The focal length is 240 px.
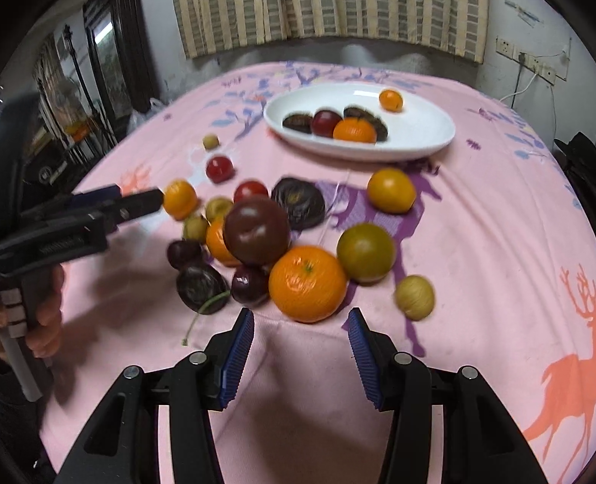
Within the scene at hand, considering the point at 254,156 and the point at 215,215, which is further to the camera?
the point at 254,156

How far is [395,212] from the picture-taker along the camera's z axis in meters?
0.19

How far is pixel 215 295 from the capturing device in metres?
0.14

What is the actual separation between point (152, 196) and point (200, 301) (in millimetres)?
80

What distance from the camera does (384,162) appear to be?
22.9 centimetres

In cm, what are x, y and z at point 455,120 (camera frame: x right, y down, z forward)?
(27.2, -21.8, 30.3)

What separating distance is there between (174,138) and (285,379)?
1.315 ft

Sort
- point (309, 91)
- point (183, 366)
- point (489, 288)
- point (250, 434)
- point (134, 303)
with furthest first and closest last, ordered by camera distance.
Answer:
point (309, 91), point (134, 303), point (489, 288), point (250, 434), point (183, 366)

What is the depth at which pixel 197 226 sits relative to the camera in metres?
0.18

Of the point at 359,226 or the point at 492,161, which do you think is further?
the point at 492,161

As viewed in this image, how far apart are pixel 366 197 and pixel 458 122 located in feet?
0.94

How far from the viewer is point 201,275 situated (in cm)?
14.3

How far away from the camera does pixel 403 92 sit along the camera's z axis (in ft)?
1.01

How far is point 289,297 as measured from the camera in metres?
0.12

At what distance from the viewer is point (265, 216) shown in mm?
126

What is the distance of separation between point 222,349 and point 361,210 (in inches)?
6.22

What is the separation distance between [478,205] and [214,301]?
0.783ft

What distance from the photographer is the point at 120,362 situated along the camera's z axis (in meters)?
0.13

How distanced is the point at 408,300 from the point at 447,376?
0.205 feet

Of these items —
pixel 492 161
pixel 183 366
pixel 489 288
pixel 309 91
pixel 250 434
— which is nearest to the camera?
pixel 183 366

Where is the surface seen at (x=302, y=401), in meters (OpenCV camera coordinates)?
(0.002, 0.089, 0.111)

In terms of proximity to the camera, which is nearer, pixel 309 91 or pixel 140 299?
pixel 140 299

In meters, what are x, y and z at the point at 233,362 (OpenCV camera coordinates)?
(-0.024, 0.044, 0.077)
